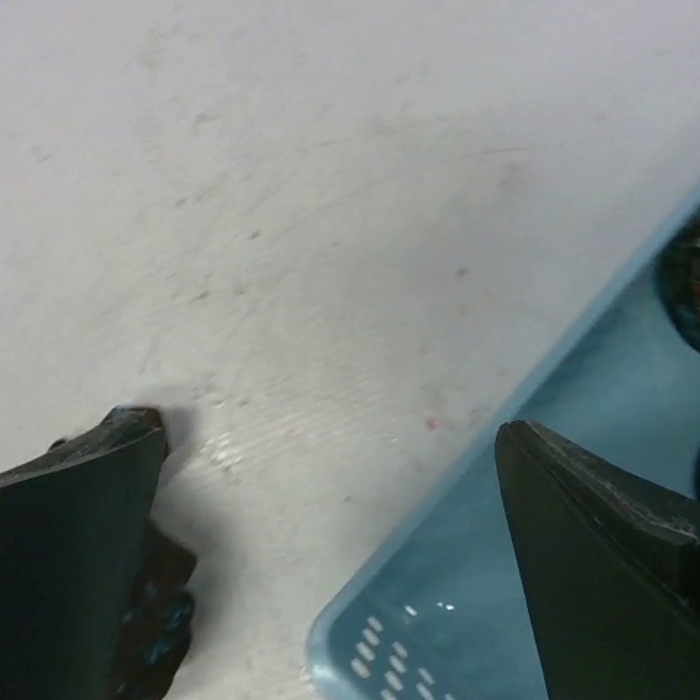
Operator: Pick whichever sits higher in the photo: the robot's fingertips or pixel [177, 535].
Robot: the robot's fingertips
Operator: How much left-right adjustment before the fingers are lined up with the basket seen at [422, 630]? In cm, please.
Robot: right 4.2 cm
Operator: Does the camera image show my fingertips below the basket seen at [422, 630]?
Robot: no
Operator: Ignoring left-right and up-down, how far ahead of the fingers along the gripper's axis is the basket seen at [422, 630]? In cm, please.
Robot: 0.5 cm
